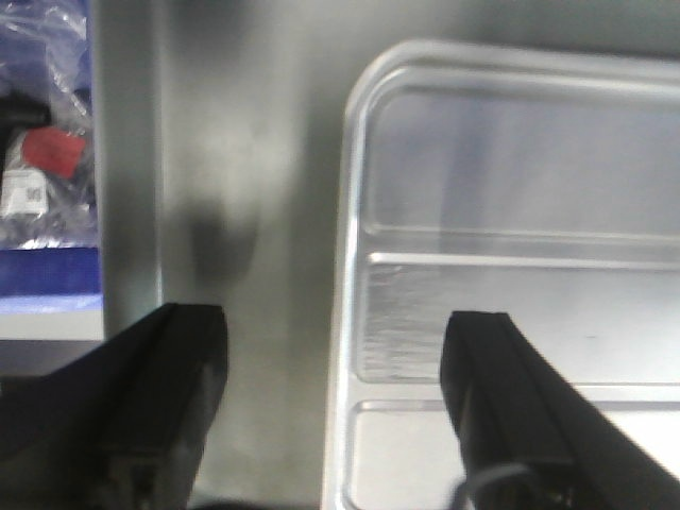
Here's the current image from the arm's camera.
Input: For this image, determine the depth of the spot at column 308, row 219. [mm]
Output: It's 142 millimeters away.
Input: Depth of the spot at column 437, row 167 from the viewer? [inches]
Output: Maybe 5.5 inches.
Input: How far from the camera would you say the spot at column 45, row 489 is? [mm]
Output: Close to 61 millimeters.
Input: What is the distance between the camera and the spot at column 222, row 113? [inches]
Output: Somewhere near 5.3 inches.
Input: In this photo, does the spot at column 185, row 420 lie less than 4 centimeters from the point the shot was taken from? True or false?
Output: false
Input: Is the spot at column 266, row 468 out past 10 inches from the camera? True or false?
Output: false
